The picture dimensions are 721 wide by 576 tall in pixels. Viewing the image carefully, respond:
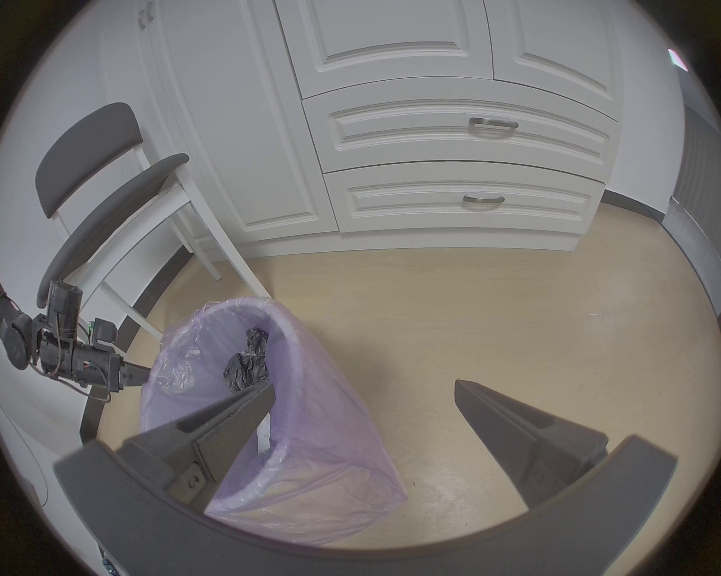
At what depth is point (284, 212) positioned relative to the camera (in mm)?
549

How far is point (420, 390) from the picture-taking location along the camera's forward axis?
12.85 inches

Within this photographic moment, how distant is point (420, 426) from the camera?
0.932 feet

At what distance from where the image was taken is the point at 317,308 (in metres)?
0.508

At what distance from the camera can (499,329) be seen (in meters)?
0.365

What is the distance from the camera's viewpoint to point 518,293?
409mm

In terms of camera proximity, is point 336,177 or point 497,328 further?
point 336,177

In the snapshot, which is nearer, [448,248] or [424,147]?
[424,147]

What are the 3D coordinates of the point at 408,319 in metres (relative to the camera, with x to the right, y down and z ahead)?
(0.109, 0.070, 0.432)

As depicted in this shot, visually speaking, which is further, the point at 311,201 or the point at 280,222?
the point at 280,222

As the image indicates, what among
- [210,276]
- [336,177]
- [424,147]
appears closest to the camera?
[424,147]

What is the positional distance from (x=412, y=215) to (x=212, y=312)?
0.487 meters

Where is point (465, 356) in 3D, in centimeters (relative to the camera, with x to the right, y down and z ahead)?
(20.9, 13.6, 34.7)

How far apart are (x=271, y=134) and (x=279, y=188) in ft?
0.489

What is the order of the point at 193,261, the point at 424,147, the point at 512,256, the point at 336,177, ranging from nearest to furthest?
the point at 424,147 < the point at 336,177 < the point at 512,256 < the point at 193,261

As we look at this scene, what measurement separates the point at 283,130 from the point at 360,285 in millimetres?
441

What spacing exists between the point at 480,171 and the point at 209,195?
0.802m

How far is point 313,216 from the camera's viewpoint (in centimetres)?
54.8

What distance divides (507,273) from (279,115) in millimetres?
697

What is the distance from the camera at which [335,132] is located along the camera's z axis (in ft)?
1.182

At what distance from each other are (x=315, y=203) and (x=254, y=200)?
20.4cm

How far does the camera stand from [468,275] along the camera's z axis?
481 mm

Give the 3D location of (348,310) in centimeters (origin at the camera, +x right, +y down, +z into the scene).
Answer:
(-2.9, 5.5, 48.3)
